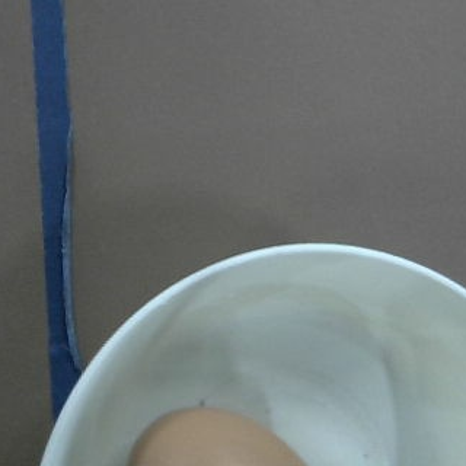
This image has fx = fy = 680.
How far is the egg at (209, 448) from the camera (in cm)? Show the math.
True size: about 4.0 cm
Opposite edges: (134, 448), (290, 448)
Apparent size = 290 - 134 = 156 px
Distance = focal length * true size / apparent size = 680 * 4.0 / 156 = 17.4 cm
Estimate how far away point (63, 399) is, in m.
0.18
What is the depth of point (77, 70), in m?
0.20
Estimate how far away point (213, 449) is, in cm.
16.4
